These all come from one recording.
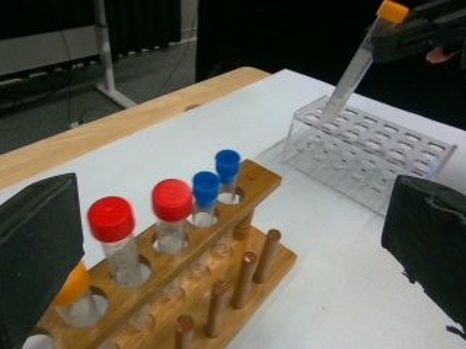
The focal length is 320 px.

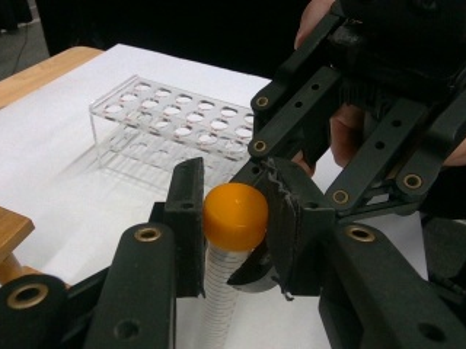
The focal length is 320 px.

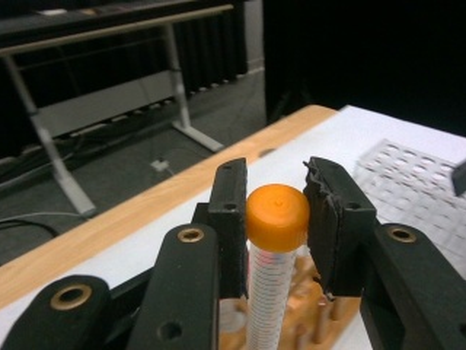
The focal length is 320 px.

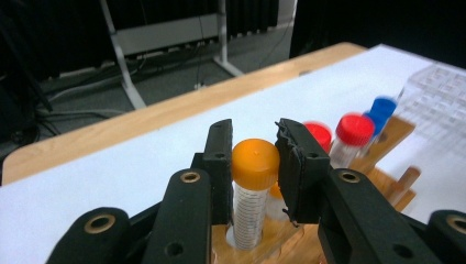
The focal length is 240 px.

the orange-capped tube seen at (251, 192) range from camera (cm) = 9.1
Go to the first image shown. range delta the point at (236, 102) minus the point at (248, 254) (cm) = 33.4
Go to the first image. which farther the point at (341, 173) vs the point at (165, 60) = point at (165, 60)
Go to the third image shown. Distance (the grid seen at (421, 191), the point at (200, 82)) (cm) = 231.8
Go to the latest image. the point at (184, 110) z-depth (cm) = 42.5
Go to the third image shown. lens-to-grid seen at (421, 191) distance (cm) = 35.2
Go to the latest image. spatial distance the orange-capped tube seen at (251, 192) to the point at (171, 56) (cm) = 216.9
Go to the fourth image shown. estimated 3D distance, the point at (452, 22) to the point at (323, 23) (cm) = 67.9
